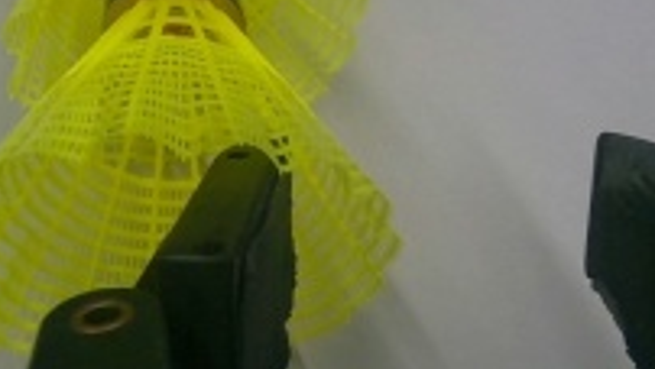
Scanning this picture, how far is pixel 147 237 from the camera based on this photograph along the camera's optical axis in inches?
4.02

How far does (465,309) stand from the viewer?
145mm

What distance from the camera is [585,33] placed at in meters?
0.191

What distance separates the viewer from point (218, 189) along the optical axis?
83 millimetres

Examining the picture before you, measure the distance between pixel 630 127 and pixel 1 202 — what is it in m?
0.147

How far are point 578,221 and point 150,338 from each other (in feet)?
0.397

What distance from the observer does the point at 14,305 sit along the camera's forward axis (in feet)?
0.338

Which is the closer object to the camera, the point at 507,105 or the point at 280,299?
the point at 280,299

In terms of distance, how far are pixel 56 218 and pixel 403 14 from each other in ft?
0.365

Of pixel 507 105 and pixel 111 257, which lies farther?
pixel 507 105

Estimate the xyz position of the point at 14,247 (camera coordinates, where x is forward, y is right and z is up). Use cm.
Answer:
(10.1, -4.3, -0.9)

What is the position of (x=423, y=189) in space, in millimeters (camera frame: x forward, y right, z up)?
(157, 22, -1)

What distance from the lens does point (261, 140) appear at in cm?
9.6

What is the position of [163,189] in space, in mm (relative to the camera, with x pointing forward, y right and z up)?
(101, -23, -1)

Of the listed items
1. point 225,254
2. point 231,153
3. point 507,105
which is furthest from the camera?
point 507,105

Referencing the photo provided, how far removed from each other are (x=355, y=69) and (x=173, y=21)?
7.5 centimetres

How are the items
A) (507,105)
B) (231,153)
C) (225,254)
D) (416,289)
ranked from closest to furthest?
1. (225,254)
2. (231,153)
3. (416,289)
4. (507,105)

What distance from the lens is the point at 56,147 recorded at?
9.1 centimetres

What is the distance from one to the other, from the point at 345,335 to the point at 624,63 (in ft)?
0.368

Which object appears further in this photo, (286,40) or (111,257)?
(286,40)

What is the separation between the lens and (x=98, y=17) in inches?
4.84

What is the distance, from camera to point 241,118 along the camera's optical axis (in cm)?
9.6
